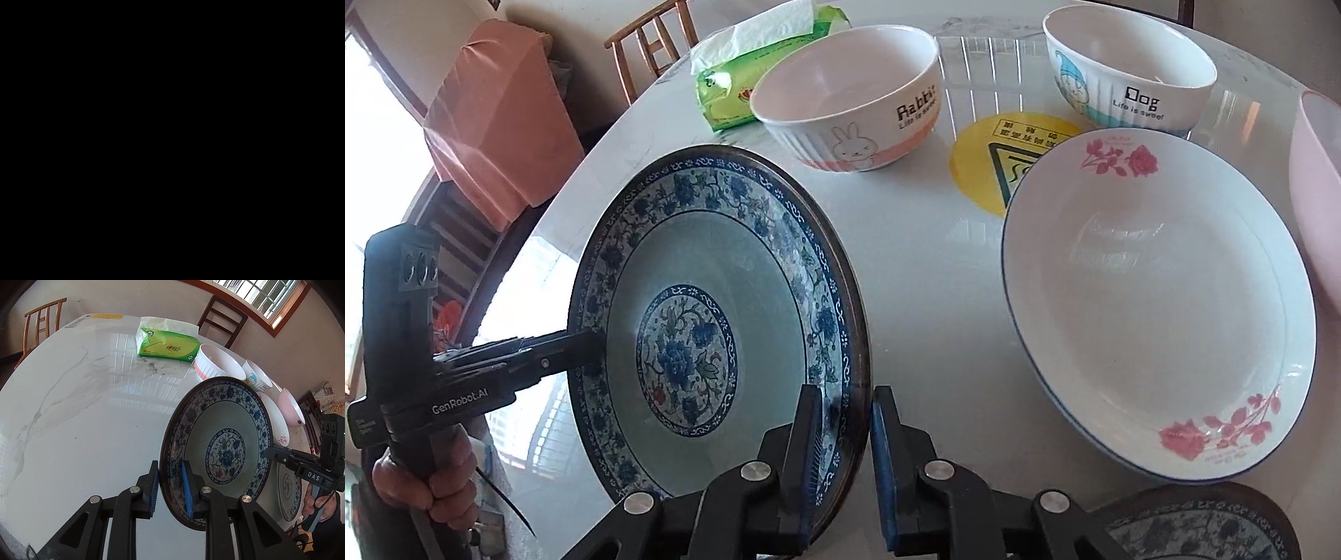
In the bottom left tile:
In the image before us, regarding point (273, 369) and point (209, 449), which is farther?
point (273, 369)

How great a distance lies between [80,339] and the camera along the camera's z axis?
0.713ft

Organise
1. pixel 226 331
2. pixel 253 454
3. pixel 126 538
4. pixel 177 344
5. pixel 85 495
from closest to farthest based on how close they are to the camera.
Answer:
pixel 126 538, pixel 85 495, pixel 253 454, pixel 177 344, pixel 226 331

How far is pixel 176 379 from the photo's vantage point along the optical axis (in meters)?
0.24

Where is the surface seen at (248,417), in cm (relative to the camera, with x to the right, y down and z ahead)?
(11.7, -1.8, 17.3)

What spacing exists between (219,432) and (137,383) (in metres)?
0.15

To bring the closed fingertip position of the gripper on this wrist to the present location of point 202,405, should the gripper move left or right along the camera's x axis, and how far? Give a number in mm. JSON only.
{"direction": "right", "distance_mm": 35}

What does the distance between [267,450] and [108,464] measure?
0.742ft

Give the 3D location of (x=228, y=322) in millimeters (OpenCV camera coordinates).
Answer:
(472, -864, 729)

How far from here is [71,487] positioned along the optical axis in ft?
0.35

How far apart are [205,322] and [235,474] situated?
1.10m

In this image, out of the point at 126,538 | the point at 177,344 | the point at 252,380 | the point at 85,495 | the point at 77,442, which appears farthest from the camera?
the point at 252,380

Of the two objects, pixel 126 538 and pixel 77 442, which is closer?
pixel 126 538

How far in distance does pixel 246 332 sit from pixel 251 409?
1148 mm

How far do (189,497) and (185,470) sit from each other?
0.03 m

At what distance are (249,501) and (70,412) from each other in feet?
0.70

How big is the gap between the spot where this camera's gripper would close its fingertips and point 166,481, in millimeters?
24

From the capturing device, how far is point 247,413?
0.17 m

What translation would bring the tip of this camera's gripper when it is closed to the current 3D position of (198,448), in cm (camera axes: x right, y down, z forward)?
(3.1, -1.3, 1.2)

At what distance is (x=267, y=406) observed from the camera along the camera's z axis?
1.045ft

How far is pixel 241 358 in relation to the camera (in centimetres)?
48.8

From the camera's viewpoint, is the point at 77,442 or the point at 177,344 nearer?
the point at 77,442

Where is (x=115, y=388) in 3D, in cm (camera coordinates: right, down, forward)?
(-8.5, -6.3, 18.5)

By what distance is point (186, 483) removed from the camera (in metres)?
0.09

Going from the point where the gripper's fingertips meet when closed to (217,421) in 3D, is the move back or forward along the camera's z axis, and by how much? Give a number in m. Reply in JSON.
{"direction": "forward", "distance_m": 0.024}

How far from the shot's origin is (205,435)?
148mm

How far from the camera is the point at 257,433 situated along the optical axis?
7.07 inches
